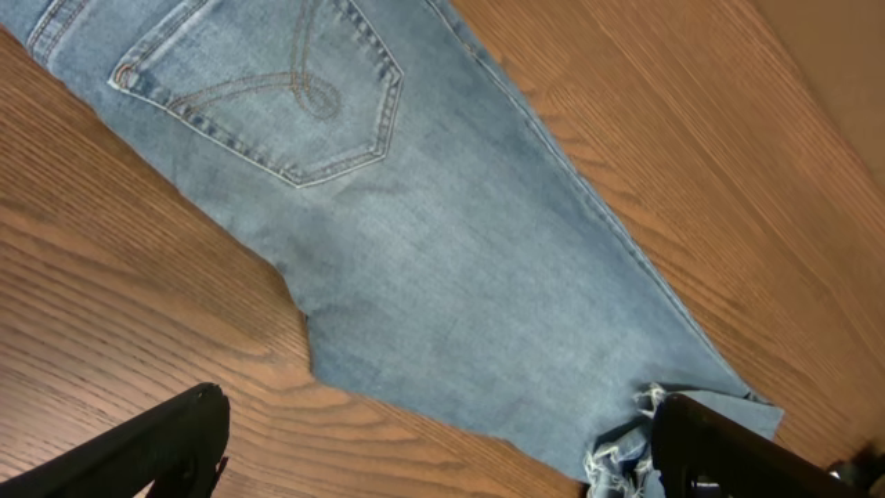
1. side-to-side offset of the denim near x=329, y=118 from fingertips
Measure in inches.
3.1 inches left or so.
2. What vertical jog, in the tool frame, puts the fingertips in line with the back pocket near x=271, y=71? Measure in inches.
Shift 1.9 inches up.
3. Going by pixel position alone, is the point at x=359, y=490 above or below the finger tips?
In the picture, the point at x=359, y=490 is below the finger tips.
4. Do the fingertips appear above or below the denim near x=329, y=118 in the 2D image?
The fingertips appear below the denim near x=329, y=118 in the 2D image.
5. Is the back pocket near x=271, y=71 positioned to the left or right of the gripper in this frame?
Left, judging by the image.
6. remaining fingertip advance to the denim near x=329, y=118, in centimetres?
About 25.0 centimetres, forward only.
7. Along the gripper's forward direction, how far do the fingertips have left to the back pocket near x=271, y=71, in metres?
Roughly 0.247 metres ahead of the tips.
